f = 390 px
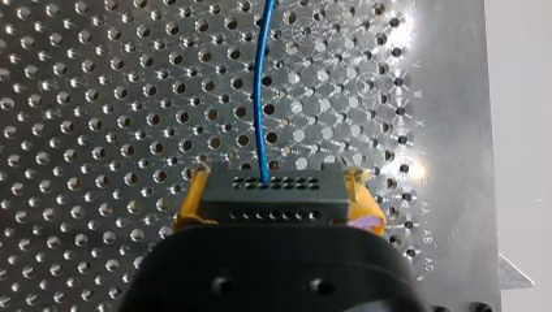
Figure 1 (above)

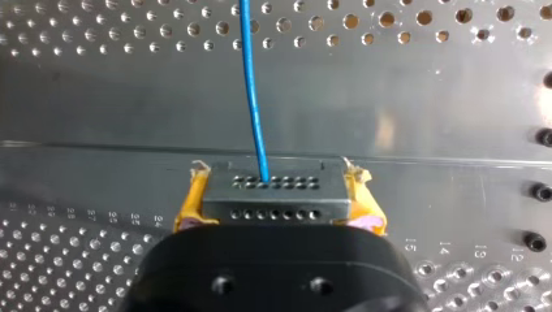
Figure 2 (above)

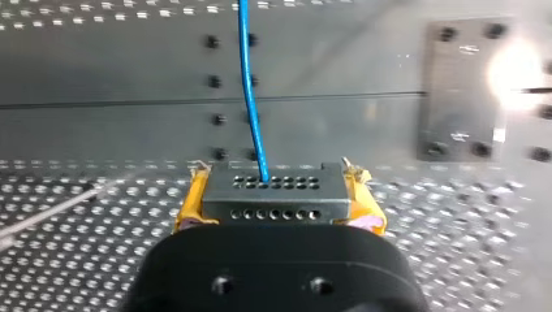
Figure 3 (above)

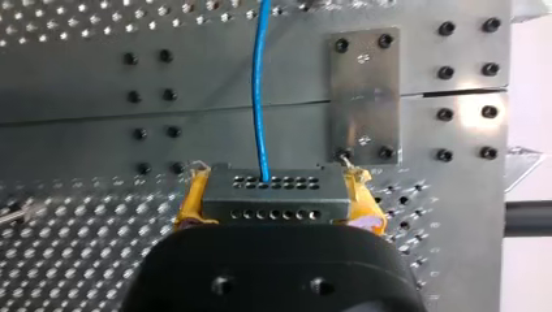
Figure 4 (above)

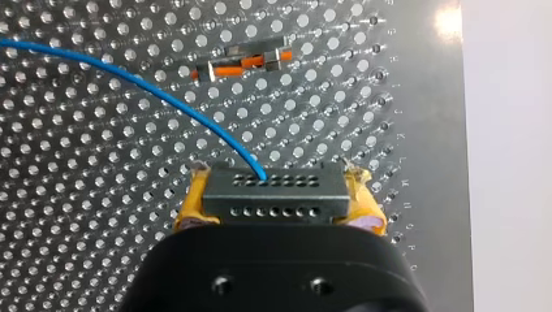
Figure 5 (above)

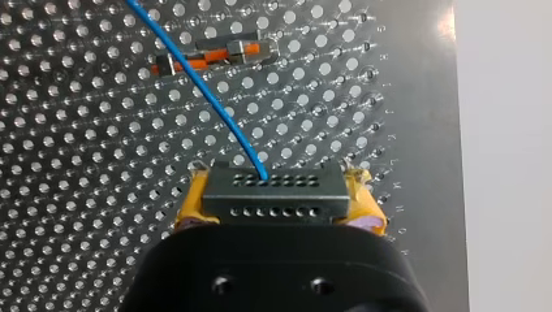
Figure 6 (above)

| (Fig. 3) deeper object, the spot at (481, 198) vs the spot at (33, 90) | spot at (33, 90) |
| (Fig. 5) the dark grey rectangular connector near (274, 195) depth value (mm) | 114 |
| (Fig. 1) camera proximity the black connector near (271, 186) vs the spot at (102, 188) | black connector near (271, 186) |
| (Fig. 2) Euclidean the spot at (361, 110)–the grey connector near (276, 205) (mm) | 145 |
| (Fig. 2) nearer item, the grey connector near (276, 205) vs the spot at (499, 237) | grey connector near (276, 205) |
